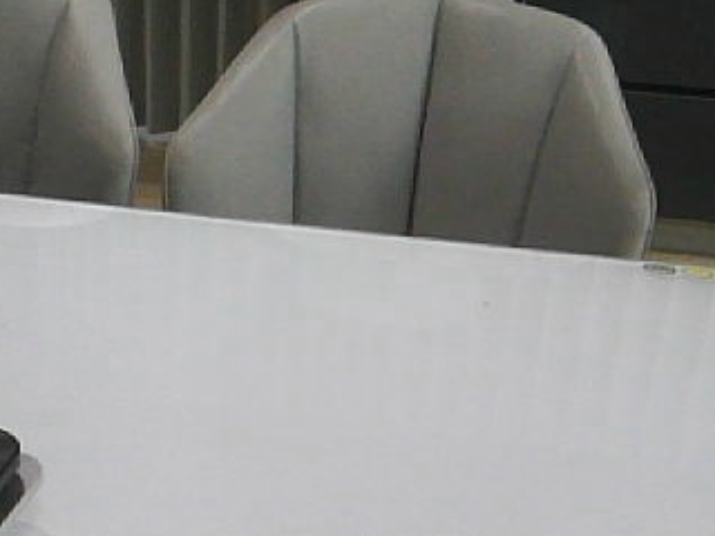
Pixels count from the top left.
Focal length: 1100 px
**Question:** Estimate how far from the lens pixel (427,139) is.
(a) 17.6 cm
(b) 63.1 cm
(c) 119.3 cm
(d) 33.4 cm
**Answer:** c

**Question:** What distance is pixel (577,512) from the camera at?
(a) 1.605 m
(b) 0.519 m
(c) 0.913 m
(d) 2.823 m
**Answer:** b

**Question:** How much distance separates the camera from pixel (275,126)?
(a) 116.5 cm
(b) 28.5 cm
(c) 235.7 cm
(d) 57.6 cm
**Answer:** a

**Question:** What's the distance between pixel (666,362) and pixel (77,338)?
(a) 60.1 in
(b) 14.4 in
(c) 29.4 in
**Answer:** b

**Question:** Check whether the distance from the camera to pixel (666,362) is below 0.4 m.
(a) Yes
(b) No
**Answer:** b

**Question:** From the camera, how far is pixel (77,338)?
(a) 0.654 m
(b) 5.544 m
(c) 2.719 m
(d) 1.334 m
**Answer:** a

